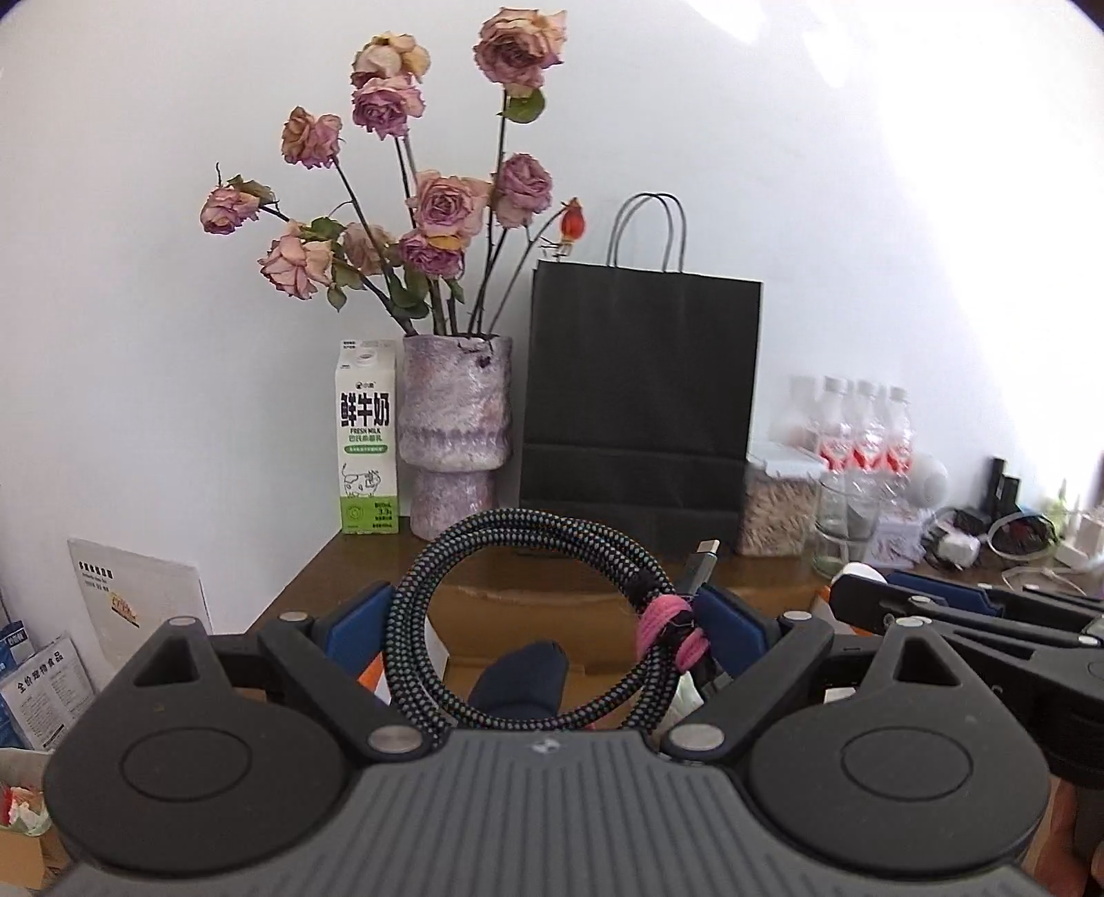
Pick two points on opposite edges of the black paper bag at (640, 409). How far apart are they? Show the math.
Physical size: about 24.9 cm
Edges: (526, 400), (750, 418)
Size in the image = sqrt((750 - 526)^2 + (418 - 400)^2) = 225 px
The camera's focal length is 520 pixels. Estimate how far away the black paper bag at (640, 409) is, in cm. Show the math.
Distance = focal length * physical size / size in the image = 520 * 24.9 / 225 = 57.5 cm
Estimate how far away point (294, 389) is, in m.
0.66
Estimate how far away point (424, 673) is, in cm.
12.5
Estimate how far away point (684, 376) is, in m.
0.55
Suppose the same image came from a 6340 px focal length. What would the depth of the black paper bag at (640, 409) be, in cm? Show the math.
Distance = focal length * physical size / size in the image = 6340 * 24.9 / 225 = 701.6 cm
